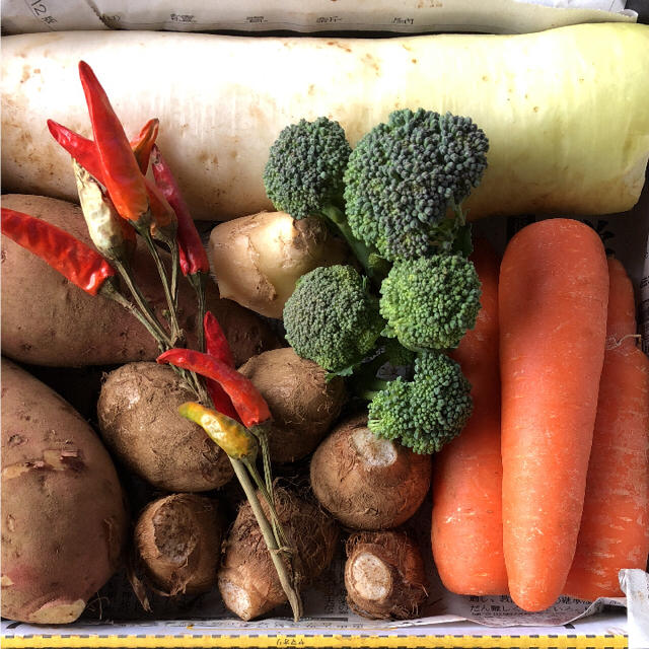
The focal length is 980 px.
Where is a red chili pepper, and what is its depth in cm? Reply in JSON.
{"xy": [114, 152], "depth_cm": 41.9}
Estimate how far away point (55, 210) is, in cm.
46.2
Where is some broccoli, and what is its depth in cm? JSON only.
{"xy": [314, 179], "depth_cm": 42.8}
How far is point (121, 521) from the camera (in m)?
0.447
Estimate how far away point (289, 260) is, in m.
0.446
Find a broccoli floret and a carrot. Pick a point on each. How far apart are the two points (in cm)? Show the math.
Broccoli floret: pixel (413, 182), depth ≈ 40.9 cm
Carrot: pixel (547, 399), depth ≈ 43.8 cm
Gap across the image ≈ 11.2 cm
Depth gap = 43.8 - 40.9 = 2.9 cm
Total distance = sqrt(gap across the image^2 + depth gap^2) = sqrt(11.2^2 + 2.9^2) = 11.6 cm
